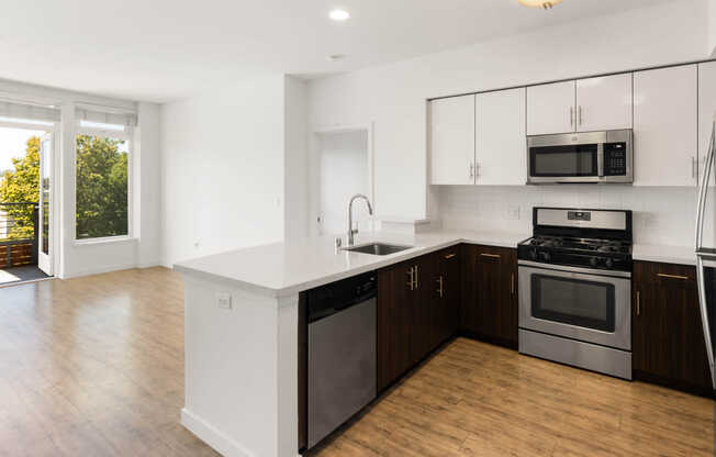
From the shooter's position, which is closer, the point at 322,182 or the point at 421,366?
the point at 421,366

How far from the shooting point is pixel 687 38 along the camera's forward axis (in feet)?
9.16

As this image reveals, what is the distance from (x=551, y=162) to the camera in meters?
3.28

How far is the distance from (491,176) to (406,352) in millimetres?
1788

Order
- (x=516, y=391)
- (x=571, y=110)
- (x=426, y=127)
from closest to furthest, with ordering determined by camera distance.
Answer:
(x=516, y=391) → (x=571, y=110) → (x=426, y=127)

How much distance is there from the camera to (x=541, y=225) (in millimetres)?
3564

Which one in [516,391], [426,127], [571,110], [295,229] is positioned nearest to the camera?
[516,391]

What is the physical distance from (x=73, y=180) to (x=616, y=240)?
21.8 feet

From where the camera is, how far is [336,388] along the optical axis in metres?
2.12

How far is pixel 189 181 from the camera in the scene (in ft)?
20.2

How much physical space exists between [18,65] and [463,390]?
18.3 ft

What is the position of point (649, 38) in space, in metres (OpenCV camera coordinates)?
(2.08, -1.35, 2.92)

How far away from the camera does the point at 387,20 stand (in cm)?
325

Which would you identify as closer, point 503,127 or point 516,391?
point 516,391

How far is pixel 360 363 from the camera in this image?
2283 mm

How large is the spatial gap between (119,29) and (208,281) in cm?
274

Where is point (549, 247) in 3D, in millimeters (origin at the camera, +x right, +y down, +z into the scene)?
(1423, 143, 3043)

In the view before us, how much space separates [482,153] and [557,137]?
2.09 feet

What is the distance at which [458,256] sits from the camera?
3.51 meters

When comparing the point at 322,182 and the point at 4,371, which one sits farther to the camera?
the point at 322,182

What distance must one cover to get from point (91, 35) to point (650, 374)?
515 centimetres

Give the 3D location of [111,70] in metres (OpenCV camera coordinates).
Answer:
(-2.84, -1.82, 4.72)

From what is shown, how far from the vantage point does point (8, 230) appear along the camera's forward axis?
6.48 meters
